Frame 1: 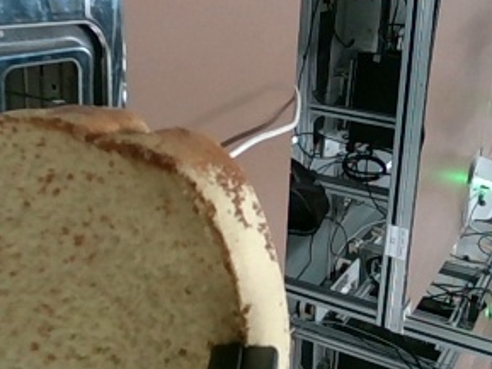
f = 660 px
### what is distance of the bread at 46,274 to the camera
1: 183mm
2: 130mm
1

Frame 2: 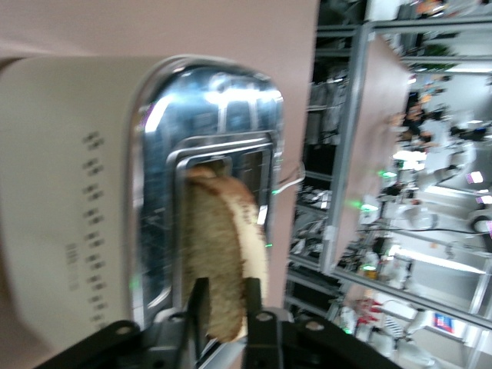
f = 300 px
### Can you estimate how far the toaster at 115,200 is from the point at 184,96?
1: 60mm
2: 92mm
1

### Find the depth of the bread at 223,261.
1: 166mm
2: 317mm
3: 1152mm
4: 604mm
1

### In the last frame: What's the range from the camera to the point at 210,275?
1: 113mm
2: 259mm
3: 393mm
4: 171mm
4

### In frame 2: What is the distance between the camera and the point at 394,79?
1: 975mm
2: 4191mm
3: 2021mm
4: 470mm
3

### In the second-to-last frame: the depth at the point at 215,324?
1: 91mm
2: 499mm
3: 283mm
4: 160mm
4

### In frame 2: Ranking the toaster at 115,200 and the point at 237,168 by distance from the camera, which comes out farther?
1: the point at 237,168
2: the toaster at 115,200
1

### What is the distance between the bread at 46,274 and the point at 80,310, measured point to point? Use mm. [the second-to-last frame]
14mm

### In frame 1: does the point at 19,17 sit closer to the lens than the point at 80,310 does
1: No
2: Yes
1

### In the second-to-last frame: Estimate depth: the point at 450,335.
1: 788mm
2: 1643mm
2

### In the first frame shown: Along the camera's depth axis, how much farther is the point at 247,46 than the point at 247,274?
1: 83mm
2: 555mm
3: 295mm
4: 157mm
2

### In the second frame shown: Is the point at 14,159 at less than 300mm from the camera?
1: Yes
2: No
1

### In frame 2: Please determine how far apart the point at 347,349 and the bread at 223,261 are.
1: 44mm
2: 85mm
2

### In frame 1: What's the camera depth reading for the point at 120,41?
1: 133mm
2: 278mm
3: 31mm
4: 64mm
2

